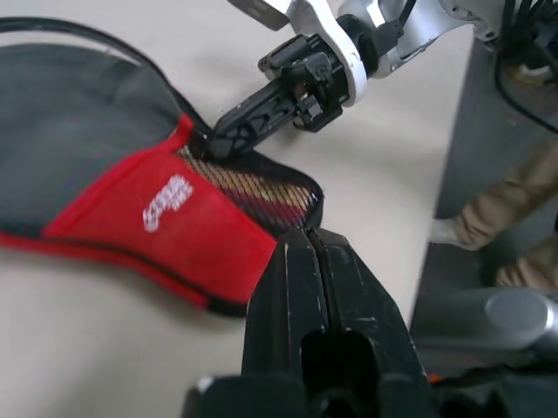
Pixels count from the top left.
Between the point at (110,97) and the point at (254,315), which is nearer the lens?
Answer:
The closer one is the point at (254,315).
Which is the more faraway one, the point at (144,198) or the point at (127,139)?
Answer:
The more distant is the point at (127,139).
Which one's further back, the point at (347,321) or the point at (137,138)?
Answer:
It's the point at (137,138).
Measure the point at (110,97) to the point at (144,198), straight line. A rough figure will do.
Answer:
They're about 0.10 m apart.
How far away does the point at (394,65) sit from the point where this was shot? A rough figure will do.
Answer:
Around 0.25 m.
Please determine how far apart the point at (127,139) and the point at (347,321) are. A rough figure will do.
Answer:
I get 0.20 m.
